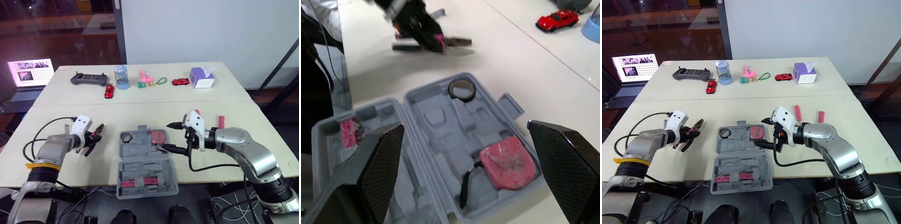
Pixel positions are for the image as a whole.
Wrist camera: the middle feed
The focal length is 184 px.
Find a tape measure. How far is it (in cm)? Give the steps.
Location: (506, 161)
Edge pixels: (482, 150), (498, 189)
Span in the image = sqrt((498 - 482)**2 + (189 - 150)**2) = 42 px
Physical span ~ 4.7 cm
Depth = focal length * physical span / span in the image = 184 * 4.7 / 42 = 20.6 cm
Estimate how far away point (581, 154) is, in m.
0.063
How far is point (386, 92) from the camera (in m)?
0.314
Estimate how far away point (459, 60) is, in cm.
35.9
